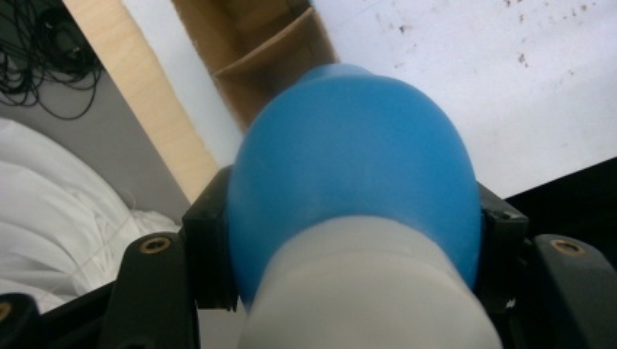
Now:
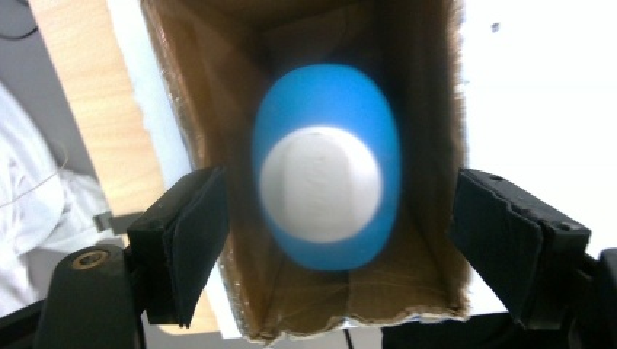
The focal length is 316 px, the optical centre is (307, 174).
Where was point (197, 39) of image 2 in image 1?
[236, 94]
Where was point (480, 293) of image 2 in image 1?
hidden
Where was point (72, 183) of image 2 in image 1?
[143, 220]
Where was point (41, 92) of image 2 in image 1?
[103, 154]
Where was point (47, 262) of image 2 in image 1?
hidden
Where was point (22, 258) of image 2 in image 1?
hidden
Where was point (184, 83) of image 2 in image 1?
[237, 115]
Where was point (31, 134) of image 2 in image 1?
[104, 189]
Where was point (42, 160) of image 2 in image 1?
[118, 207]
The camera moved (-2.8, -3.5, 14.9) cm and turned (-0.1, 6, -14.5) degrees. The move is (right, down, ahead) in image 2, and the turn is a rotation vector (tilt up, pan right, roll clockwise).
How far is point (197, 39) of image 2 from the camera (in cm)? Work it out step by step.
Match in image 1: (236, 94)
Lens distortion: small
Corrected for the turn = (236, 94) rotated by (0.1, -6, 14.5) degrees = (224, 71)
Shift in y = 71 - 39 = 32 px
Pixels from centre = 71 - 174 = -103 px
Depth = (focal length * move down - pixels from centre * move ahead) / shift = (316 * (-3.5) - (-103) * 14.9) / 32 = (-1106 - (-1534.7)) / 32 = 428.7 / 32 = 13.4 cm
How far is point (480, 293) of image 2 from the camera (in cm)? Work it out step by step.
Match in image 1: hidden, so can't triangulate
Depth by eye ~ 29.4 cm
